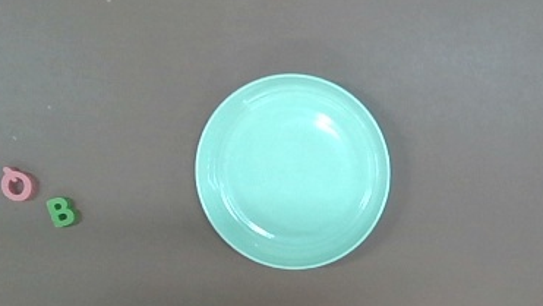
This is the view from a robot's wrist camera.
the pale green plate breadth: 7.9 inches
